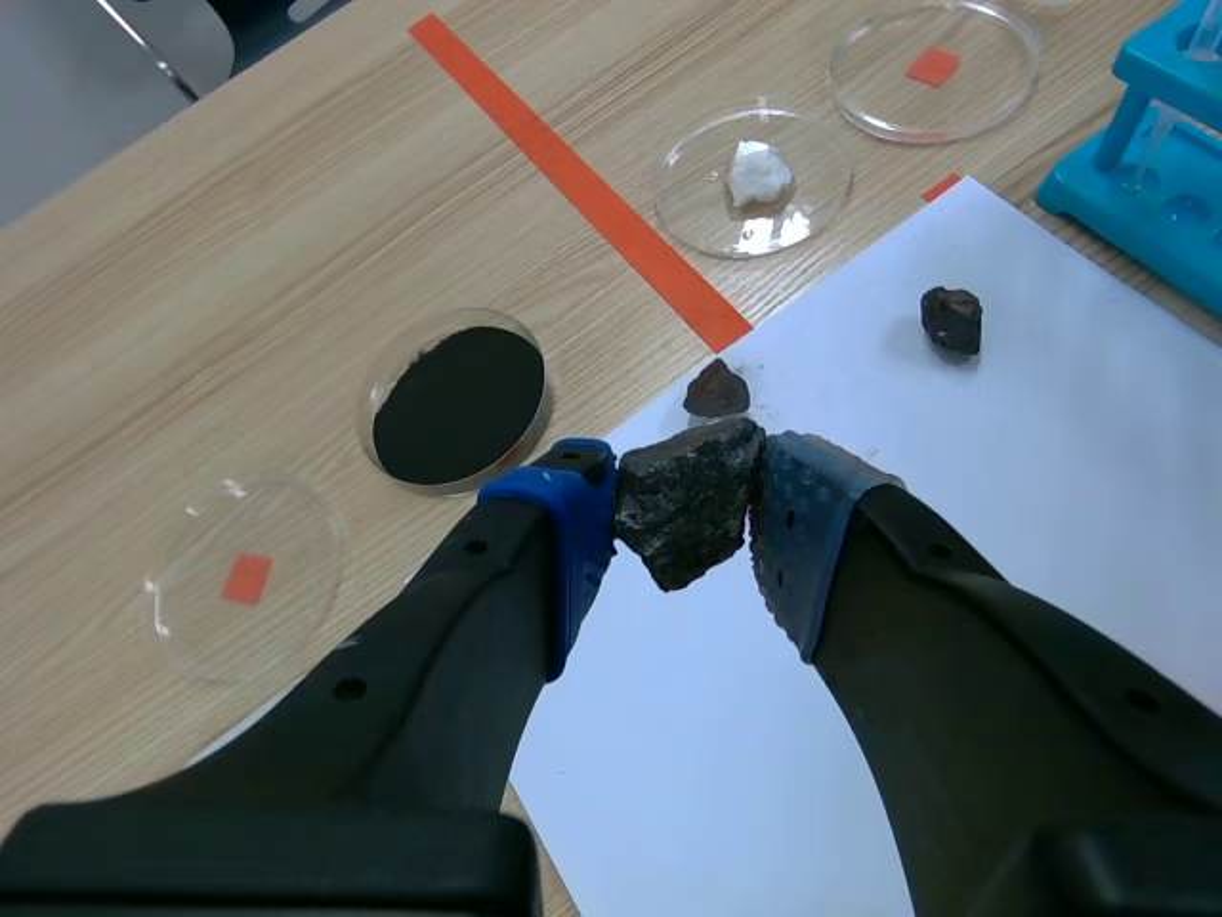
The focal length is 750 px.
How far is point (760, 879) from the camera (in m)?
0.23
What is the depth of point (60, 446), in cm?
38.1
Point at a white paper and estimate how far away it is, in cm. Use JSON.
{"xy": [993, 497], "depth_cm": 26.5}
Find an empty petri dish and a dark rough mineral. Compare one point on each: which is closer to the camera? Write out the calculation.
Empty petri dish: at (245, 579), depth: about 32.2 cm
Dark rough mineral: at (692, 501), depth: about 13.5 cm
Comparison: 13.5 < 32.2
Answer: dark rough mineral
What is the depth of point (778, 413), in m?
0.30
